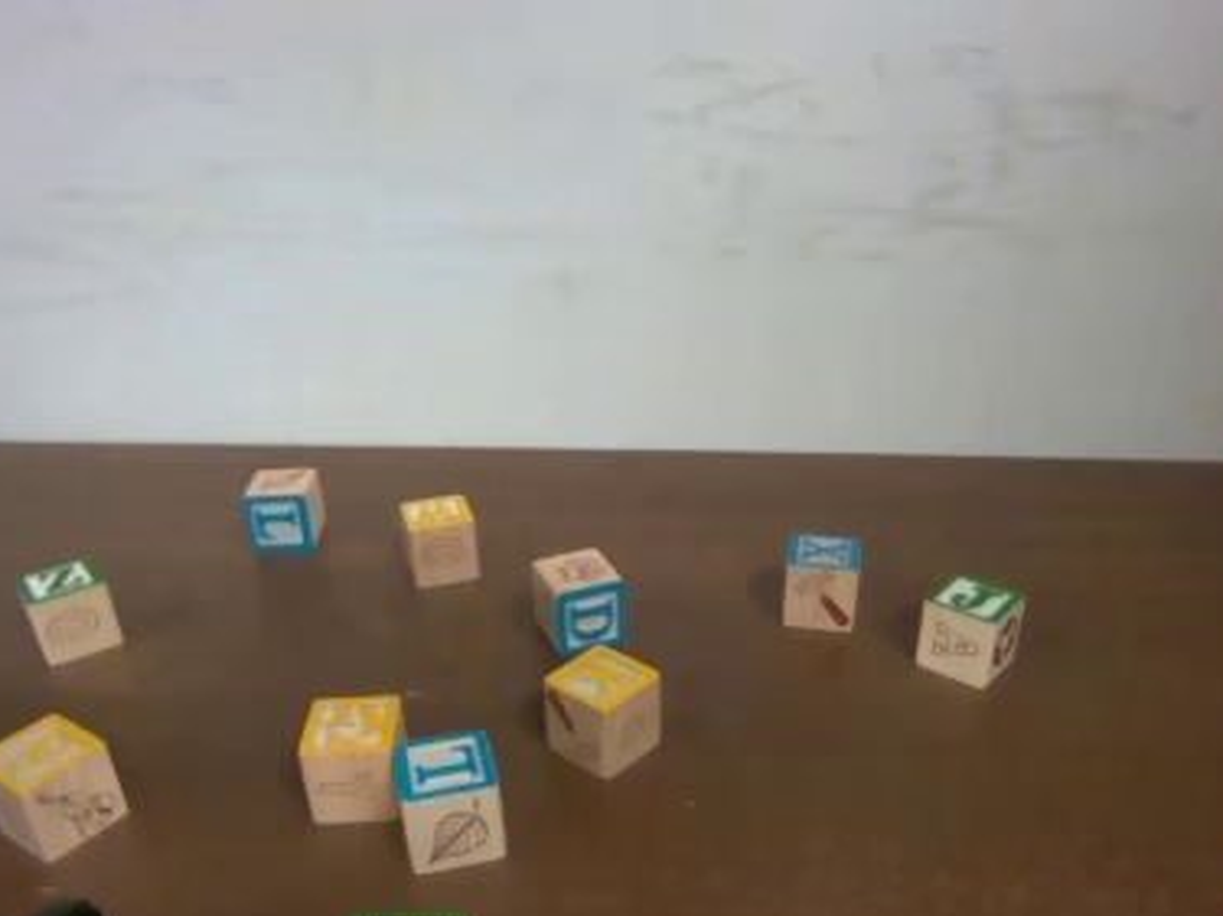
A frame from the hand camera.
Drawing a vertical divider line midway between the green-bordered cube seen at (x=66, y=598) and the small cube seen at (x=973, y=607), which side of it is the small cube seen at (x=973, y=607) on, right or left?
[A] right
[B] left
A
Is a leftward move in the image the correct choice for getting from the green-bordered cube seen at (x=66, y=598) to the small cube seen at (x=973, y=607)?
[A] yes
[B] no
B
